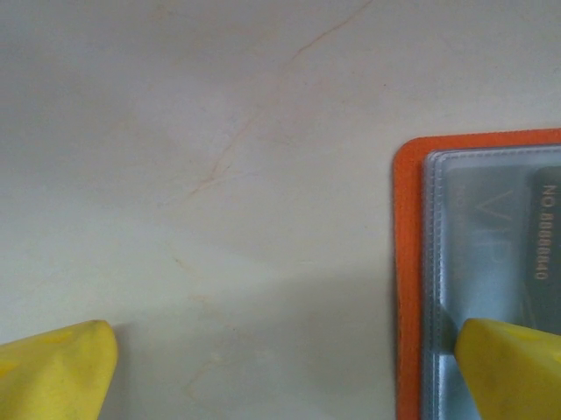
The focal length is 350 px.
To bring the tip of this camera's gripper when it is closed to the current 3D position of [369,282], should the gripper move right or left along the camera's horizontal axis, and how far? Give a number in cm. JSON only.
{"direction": "right", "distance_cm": 2.4}

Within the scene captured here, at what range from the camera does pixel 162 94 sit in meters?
0.093

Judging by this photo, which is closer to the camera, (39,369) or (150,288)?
(39,369)

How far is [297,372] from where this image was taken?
0.103m

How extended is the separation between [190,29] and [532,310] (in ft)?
0.393

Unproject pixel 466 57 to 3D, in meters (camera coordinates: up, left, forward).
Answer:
(0.041, -0.050, 0.091)

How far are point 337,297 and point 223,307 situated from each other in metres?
0.033

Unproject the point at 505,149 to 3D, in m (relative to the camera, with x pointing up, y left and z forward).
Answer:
(0.016, -0.060, 0.091)

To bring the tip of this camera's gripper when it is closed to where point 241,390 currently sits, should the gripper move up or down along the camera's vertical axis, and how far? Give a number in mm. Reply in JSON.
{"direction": "down", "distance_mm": 20}

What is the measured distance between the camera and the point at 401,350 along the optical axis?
3.94 inches

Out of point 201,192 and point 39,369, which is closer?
point 39,369

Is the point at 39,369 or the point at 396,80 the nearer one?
the point at 39,369

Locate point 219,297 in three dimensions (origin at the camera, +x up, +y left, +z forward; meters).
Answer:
(-0.026, 0.018, 0.100)

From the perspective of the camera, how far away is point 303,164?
0.312 feet

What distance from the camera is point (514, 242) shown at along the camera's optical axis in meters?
0.092

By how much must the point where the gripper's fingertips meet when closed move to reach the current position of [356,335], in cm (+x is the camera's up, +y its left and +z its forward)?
(-0.2, -2.1, 0.8)

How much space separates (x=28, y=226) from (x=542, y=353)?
0.427 feet

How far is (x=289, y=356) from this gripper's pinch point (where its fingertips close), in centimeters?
1.2

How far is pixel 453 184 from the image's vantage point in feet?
0.298

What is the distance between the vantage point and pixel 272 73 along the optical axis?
0.302 ft

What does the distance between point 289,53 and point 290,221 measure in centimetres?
4.5

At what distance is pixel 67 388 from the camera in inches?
2.95

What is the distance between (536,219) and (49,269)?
0.446 ft

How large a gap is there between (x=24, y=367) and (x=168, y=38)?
3.27 inches

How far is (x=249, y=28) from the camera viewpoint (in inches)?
3.57
